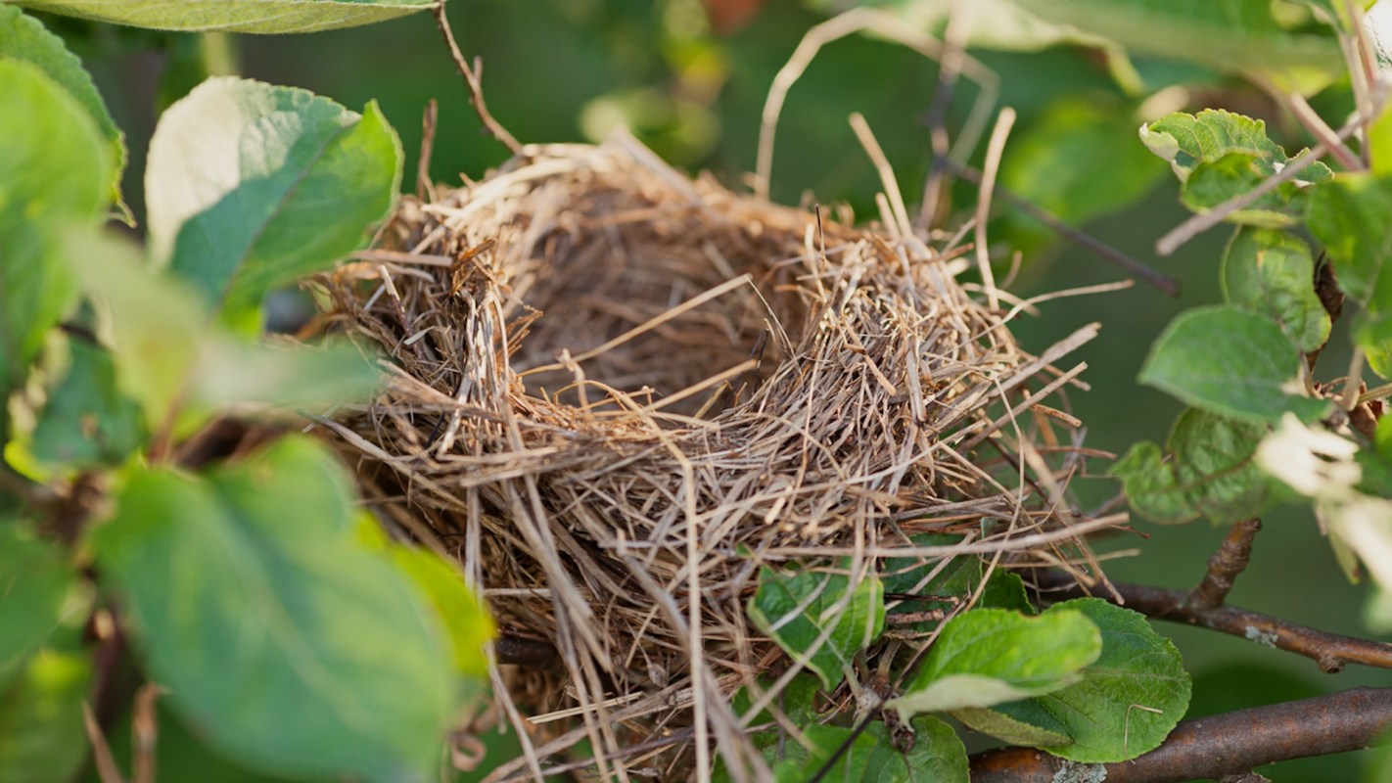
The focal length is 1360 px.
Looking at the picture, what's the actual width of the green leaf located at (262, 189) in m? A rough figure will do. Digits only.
0.04
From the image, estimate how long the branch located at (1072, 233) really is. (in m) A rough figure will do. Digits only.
0.05
